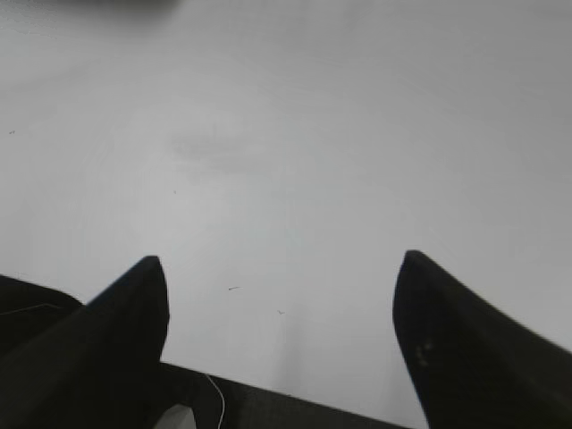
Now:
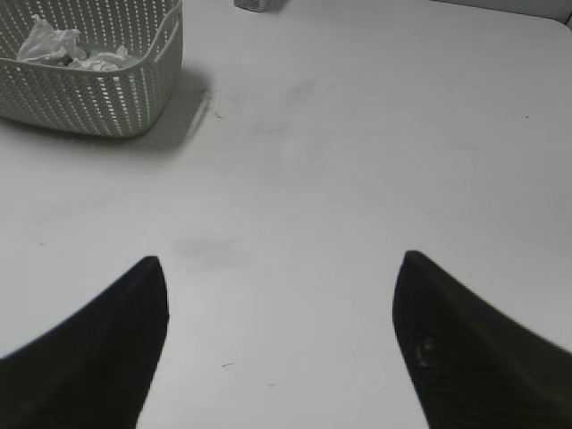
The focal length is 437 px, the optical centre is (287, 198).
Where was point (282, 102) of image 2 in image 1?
out of view
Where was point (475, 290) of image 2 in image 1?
[533, 218]
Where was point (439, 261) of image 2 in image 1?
[497, 179]
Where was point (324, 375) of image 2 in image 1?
[343, 311]
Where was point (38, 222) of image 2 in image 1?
[1, 103]
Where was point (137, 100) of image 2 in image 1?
out of view
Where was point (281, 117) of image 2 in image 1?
out of view
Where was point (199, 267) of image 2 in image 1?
[202, 175]
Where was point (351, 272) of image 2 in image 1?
[386, 189]
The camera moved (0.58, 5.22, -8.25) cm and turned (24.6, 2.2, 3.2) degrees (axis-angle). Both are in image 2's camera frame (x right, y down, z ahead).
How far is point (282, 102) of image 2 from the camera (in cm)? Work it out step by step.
Match in image 1: out of view, so can't triangulate
Depth by eye ≈ 45.9 cm
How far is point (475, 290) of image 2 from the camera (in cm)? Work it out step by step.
Match in image 1: (533, 218)
Lens distortion: small
Without the rotation = (533, 218) rotated by (-24.6, -2.2, -3.2) degrees = (544, 404)
Shift in y = 404 − 290 = 114 px
Pixels from centre = 404 − 198 = 206 px
Depth = (focal length × move down − pixels from centre × move ahead) / shift = (437 × 5.22 − 206 × (-8.25)) / 114 = (2281.14 − (-1699.5)) / 114 = 3980.64 / 114 = 34.9 cm
